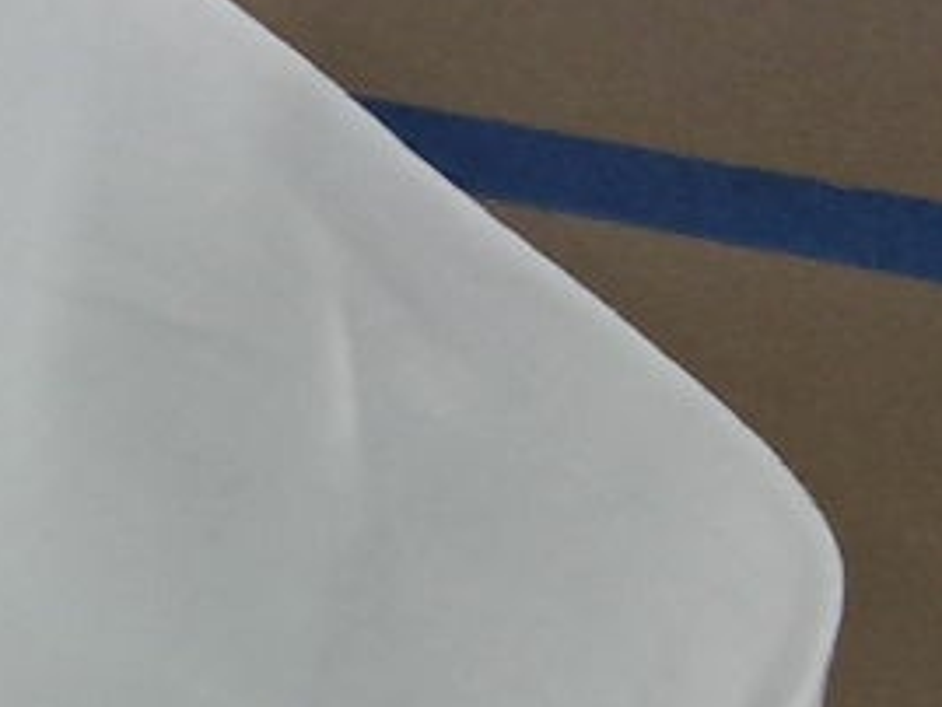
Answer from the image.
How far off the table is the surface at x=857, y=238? 0.0 cm.
